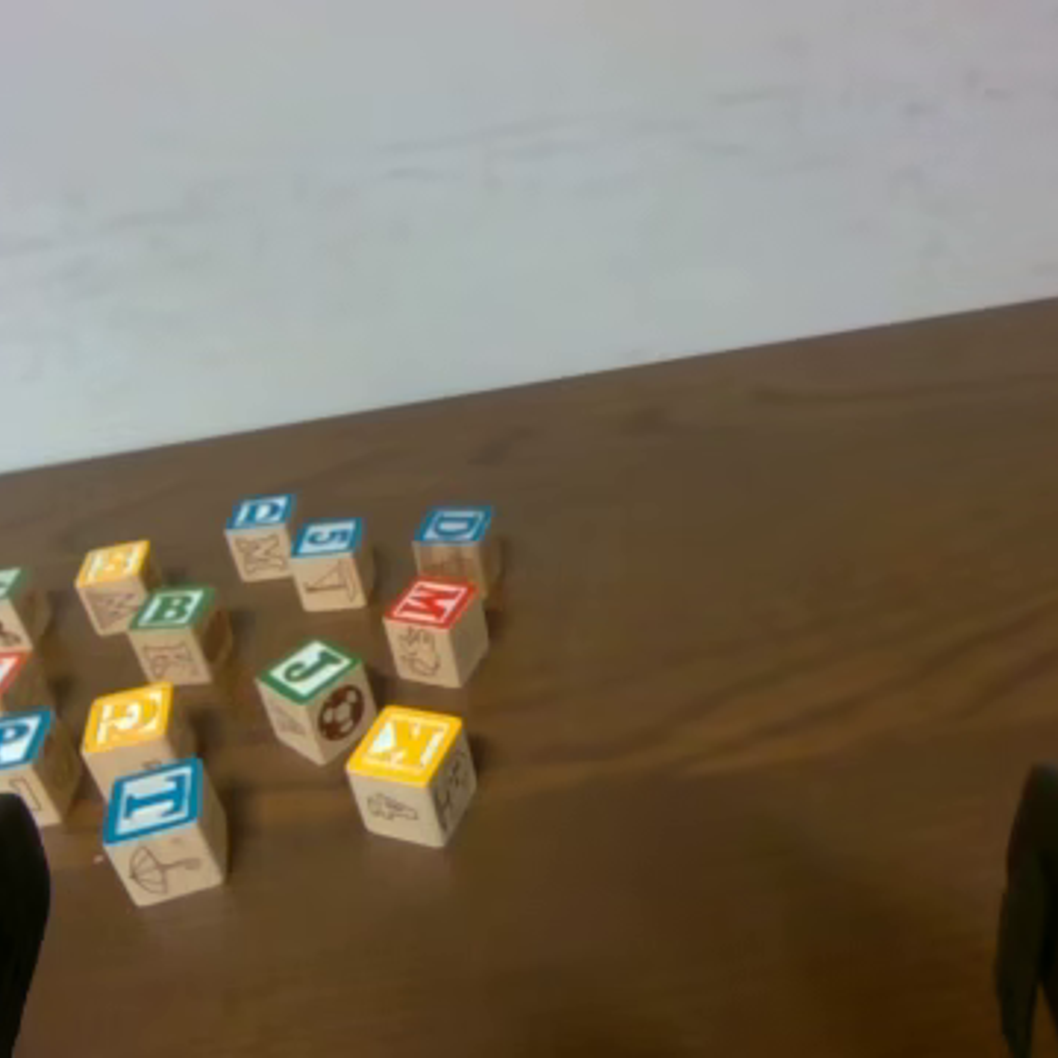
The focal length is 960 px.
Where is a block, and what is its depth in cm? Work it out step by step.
Pixel: (412, 765)
Endpoints: (397, 839), (424, 712)
Size in pixels = sqrt((424 - 397)**2 + (839 - 712)**2) = 130 px
Physical size ~ 4.1 cm
Distance from the camera = focal length * physical size / size in pixels = 960 * 4.1 / 130 = 30.3 cm
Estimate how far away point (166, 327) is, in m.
0.589
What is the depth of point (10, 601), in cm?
43.0
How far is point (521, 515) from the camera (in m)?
0.481
